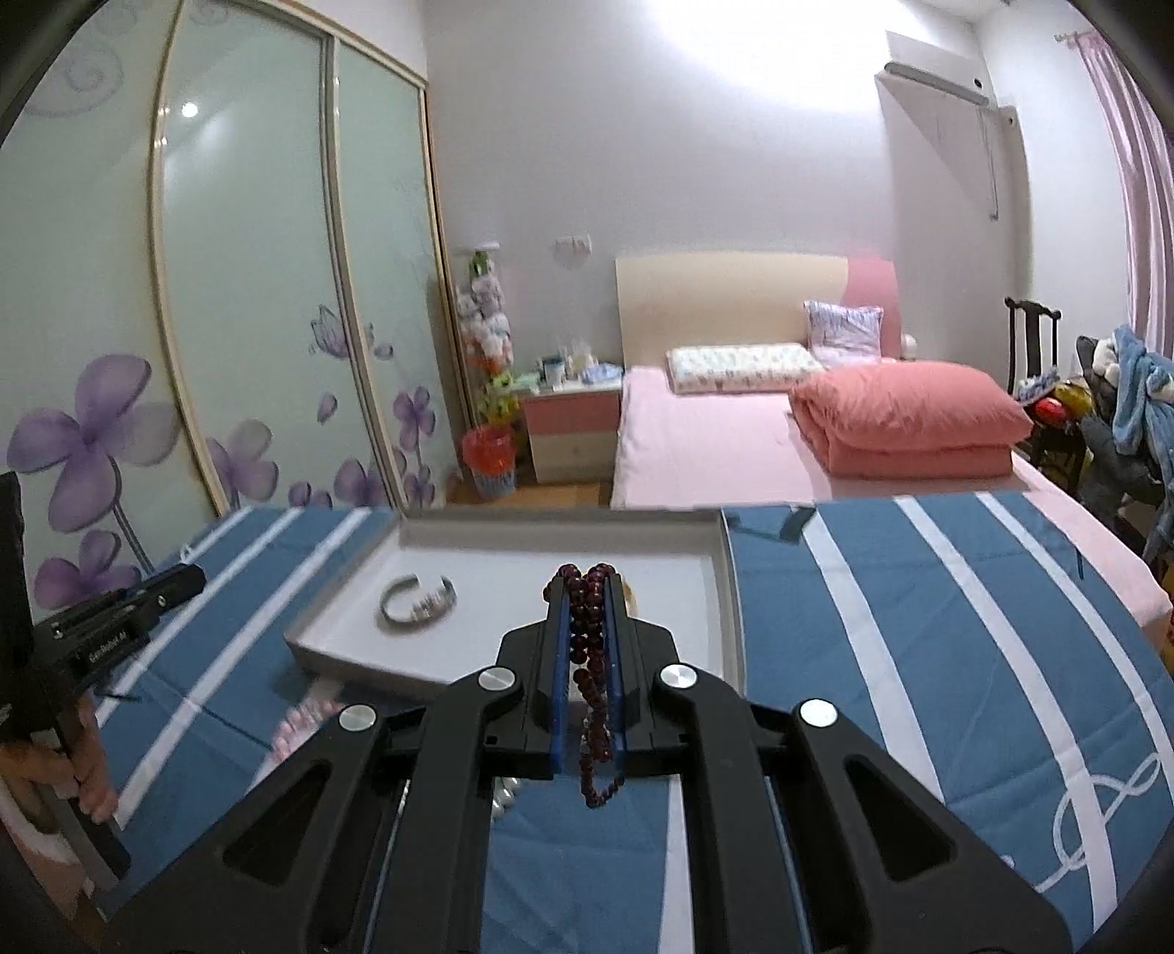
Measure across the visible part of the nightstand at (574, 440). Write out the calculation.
Actual span ~ 46.4 cm
Endpoints: (571, 384), (577, 481)
Span in the image = sqrt((577 - 571)**2 + (481 - 384)**2) = 97 px
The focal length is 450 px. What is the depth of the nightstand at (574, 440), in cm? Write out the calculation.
Depth = focal length * actual span / span in the image = 450 * 46.4 / 97 = 215.3 cm
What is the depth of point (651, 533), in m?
0.404
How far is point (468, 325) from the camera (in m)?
2.067
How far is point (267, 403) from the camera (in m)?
1.064
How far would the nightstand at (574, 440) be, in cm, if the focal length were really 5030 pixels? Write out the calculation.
Depth = focal length * actual span / span in the image = 5030 * 46.4 / 97 = 2406.1 cm
